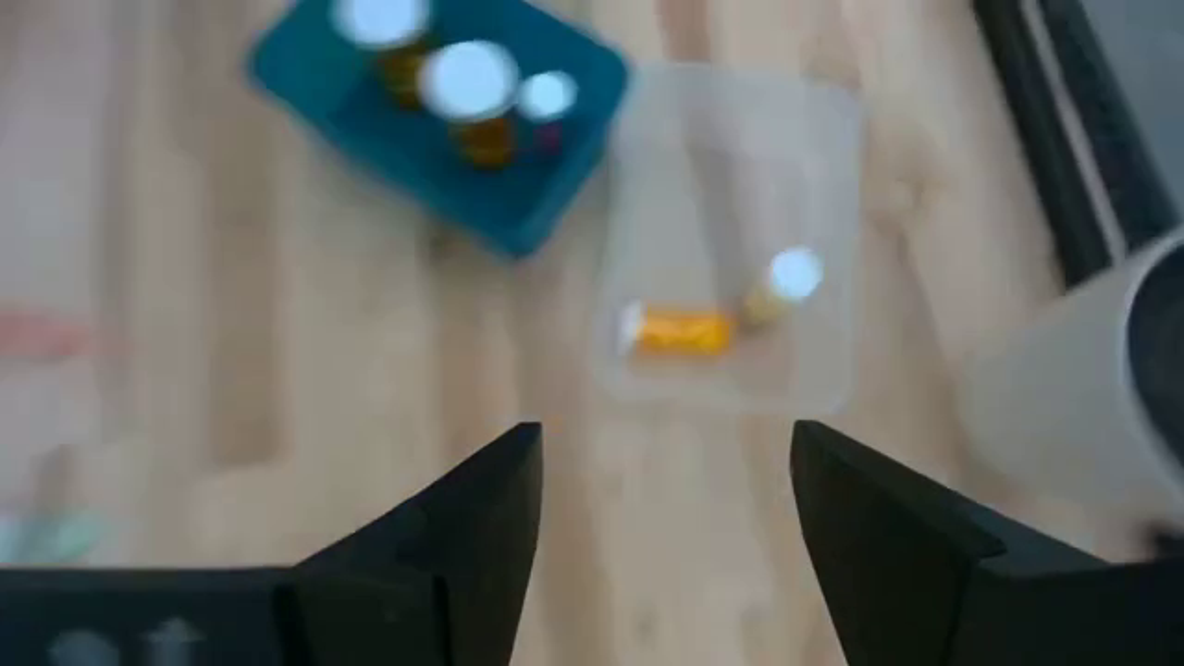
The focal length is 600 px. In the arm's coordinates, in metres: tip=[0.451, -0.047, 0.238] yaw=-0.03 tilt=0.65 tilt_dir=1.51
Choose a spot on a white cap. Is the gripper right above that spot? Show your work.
White cap: at (470, 71)
Going straight down, the gripper lands at: (609, 489)
Error right in the image: about -0.077 m
Error up in the image: about 0.212 m
Image right, in the arm's axes = (cos(yaw), sin(yaw)) = (cos(-0.03), sin(-0.03)) = (1.000, -0.030)
Image up, in the arm's axes = (-sin(yaw), cos(yaw)) = (0.030, 1.000)
Move = error right * image right + error up * image up = -0.077 * (1.000, -0.030) + 0.212 * (0.030, 1.000) = (-0.071, 0.214) m
New position = tip + move = (0.451, -0.047) + (-0.071, 0.214) = (0.380, 0.167) m
Distance to move = sqrt((-0.071)^2 + 0.214^2) = 0.225 m
Lined up (within 0.02 m)? 0.225 >= 0.02, so no
